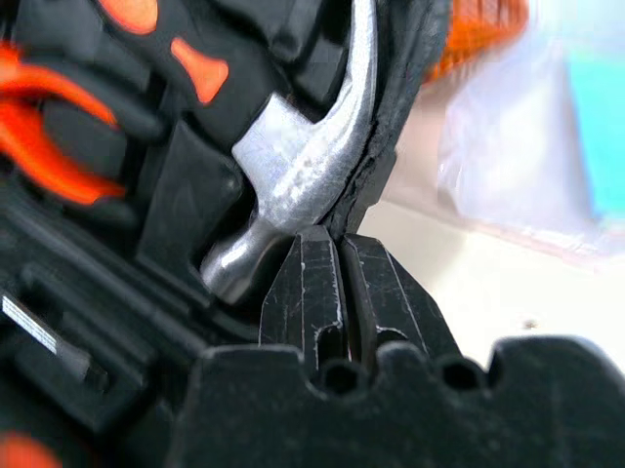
is there a hammer here
True or false? true
Could you estimate how far pixel (x=98, y=253) is from the camera? 14.9 centimeters
Camera distance of pixel (x=42, y=29)? 14.2 centimeters
